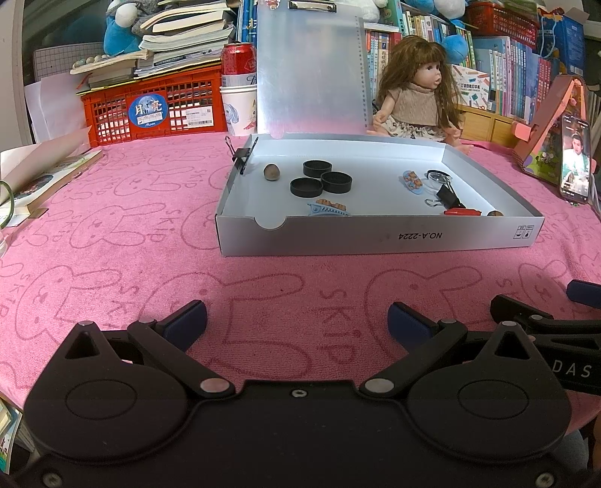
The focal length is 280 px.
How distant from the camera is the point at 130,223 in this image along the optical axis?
241 millimetres

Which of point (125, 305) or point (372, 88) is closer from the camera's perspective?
point (125, 305)

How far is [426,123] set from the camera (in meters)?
0.49

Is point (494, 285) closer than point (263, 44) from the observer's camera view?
Yes

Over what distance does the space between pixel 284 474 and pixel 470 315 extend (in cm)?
17.0

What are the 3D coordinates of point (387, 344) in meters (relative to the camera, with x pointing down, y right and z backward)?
(0.061, 0.050, -0.144)

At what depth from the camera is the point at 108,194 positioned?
11.85 inches

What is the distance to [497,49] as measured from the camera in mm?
465

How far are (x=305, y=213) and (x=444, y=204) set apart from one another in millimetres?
156

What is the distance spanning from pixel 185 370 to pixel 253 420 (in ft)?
0.09

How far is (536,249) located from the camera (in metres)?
0.22

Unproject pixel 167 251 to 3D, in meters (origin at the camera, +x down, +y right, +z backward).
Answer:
(0.012, -0.106, -0.208)

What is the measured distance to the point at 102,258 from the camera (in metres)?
0.20

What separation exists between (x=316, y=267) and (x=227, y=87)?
1.362 ft

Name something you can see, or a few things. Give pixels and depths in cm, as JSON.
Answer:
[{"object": "pink tabletop", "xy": [113, 263], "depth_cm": 19.2}]

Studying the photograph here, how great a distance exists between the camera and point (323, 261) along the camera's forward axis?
0.20m

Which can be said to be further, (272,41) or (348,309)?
(272,41)

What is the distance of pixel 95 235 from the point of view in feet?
0.73
